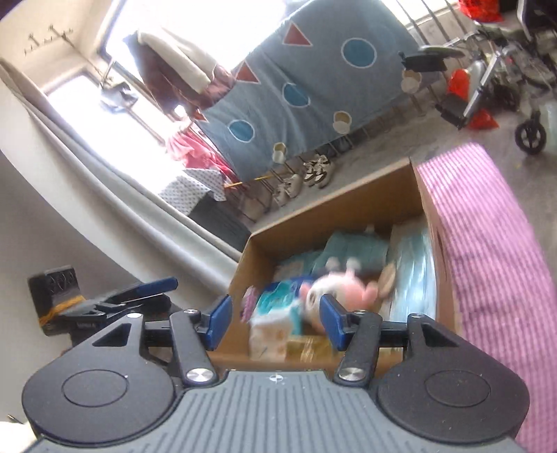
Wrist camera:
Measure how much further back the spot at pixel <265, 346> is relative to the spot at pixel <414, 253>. 84 mm
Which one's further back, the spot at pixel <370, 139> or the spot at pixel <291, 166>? The spot at pixel <291, 166>
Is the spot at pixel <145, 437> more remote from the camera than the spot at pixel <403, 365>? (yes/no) No
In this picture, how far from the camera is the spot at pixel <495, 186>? 293 mm
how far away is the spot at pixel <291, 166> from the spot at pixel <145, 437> 2068 mm
